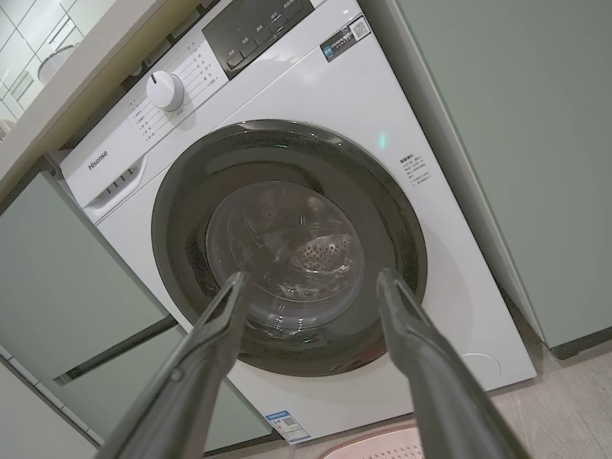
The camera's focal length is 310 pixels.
depth offset the point at [132, 301] relative to the point at [90, 86]:
6.4 inches
the point at [361, 232] depth:
19.6 inches
more distant: the point at [121, 116] or the point at [610, 80]:
the point at [121, 116]
distance from camera to the point at [379, 141]:
18.1 inches
measured depth of the point at [564, 189]:
17.7 inches
straight-line distance the point at [90, 86] to the point at [610, 80]:
30.4 inches
